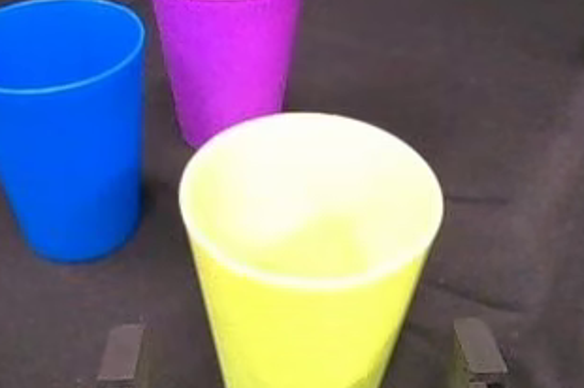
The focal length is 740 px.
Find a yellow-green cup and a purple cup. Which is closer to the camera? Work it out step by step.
Yellow-green cup: at (311, 211), depth ~ 21.3 cm
Purple cup: at (219, 55), depth ~ 28.4 cm
Depths: 21.3 < 28.4
Answer: yellow-green cup
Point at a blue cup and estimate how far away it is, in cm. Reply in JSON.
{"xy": [48, 70], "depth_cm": 28.0}
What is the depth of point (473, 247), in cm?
27.8
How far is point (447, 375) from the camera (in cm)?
23.2
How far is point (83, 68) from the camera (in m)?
0.28
